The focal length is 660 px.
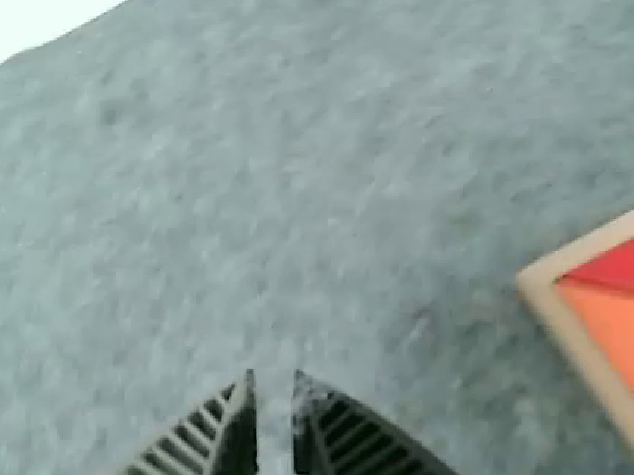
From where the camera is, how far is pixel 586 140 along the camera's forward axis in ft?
0.855

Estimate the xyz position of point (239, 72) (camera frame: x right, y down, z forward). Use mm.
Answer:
(-37, -77, 320)

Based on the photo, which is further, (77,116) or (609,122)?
(77,116)

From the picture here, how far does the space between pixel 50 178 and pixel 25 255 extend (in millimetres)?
39

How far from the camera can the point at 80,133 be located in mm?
332

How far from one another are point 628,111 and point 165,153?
199 millimetres

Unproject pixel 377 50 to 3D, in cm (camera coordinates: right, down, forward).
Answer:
(2.7, -8.3, 30.4)

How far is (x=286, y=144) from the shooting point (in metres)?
0.299

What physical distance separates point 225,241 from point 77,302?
0.073 m

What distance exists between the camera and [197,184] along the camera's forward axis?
0.994ft

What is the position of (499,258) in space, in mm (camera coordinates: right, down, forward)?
(69, 8, 252)

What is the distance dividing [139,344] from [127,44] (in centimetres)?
15.8

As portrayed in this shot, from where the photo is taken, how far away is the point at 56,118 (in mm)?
340

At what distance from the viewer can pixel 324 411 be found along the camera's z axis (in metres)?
0.116

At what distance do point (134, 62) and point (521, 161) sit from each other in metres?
0.196

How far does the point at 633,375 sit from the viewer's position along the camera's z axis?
222 mm

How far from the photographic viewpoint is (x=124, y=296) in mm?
292

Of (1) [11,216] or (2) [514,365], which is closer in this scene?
(2) [514,365]

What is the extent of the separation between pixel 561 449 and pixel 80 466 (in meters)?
0.185

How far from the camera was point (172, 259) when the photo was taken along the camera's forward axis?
292 millimetres
